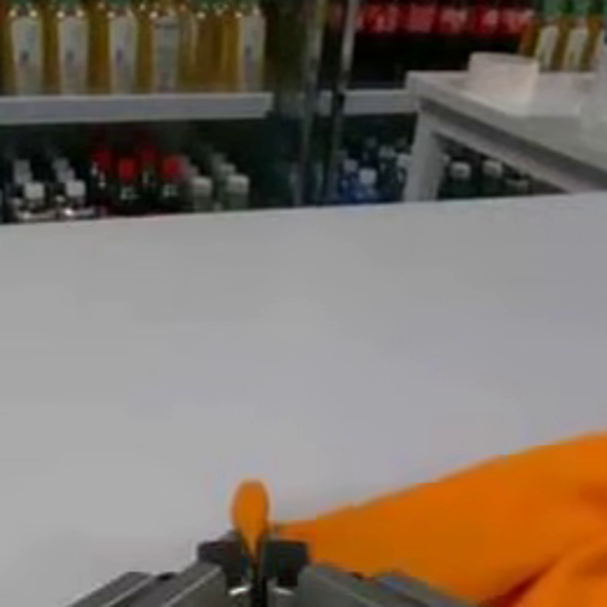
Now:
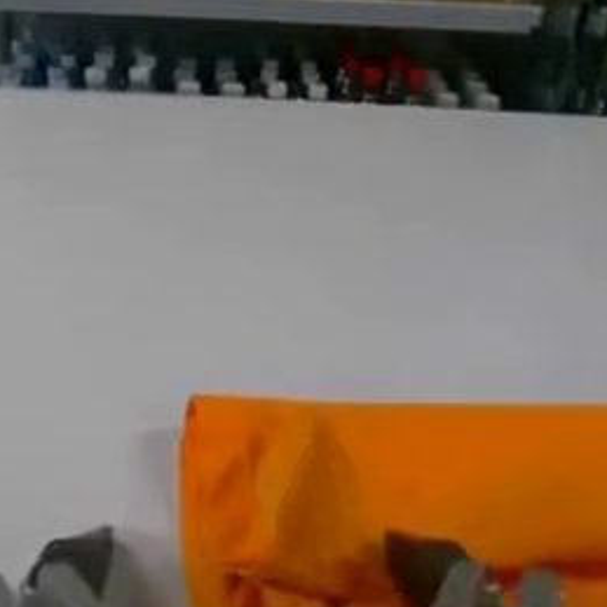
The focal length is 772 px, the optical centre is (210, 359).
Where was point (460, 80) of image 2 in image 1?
[209, 164]
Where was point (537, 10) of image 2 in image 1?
[268, 97]
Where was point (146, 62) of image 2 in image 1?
out of view
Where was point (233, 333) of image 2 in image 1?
[93, 517]
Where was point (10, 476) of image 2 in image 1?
out of view
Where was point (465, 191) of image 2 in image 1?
[277, 298]
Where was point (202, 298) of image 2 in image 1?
[46, 478]
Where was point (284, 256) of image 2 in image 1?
[122, 406]
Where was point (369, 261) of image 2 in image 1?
[211, 396]
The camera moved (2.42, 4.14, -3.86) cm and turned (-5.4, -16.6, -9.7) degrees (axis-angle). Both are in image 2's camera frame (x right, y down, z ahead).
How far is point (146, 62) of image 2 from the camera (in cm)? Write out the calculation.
Same point in image 1: out of view, so can't triangulate
Depth ≈ 127.9 cm
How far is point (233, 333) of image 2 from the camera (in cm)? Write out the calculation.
Same point in image 1: (93, 517)
Lens distortion: small
Without the rotation = (93, 517) rotated by (5.4, 16.6, 9.7) degrees = (299, 439)
Parallax in y = 439 − 333 = 106 px
Pixels from centre = 439 − 359 = 80 px
Depth = (focal length × move down − pixels from centre × move ahead) ÷ parallax = (772 × 4.14 − 80 × (-3.86)) ÷ 106 = (3196.08 − (-308.8)) ÷ 106 = 3504.88 ÷ 106 = 33.1 cm
